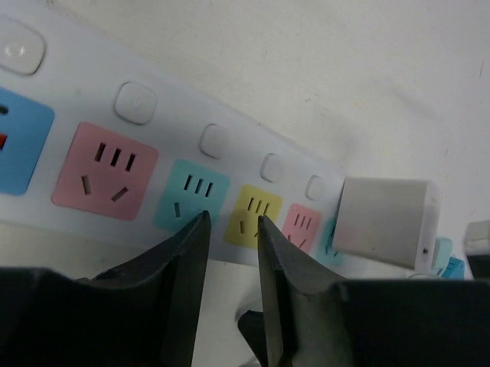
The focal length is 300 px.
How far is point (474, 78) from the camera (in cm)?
39.6
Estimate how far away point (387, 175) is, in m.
0.310
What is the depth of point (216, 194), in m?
0.151
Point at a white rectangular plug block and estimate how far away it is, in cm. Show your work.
Position in the image: (388, 217)
Edges: (380, 260), (396, 179)
Size in pixels = sqrt((396 - 380)^2 + (260 - 179)^2) = 83 px
Actual size: about 5.1 cm
Depth = focal length * actual size / size in pixels = 300 * 5.1 / 83 = 18.4 cm
